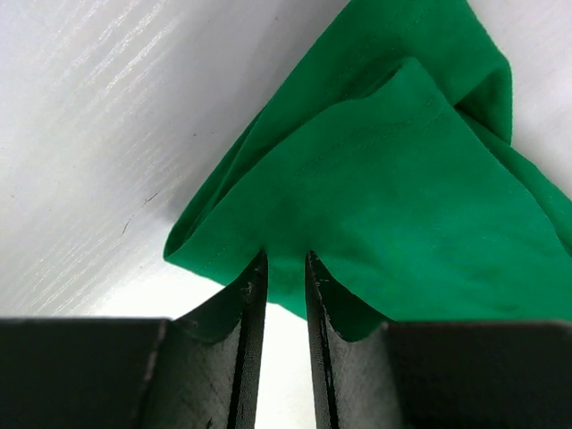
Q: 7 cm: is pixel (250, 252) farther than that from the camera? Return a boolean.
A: true
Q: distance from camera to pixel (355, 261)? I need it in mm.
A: about 169 mm
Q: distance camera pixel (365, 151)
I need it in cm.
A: about 13.2 cm
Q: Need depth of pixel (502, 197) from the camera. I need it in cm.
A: about 14.2 cm
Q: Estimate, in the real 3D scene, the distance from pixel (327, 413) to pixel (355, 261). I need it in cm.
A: about 9.8 cm
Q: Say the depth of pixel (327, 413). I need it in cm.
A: about 7.6 cm
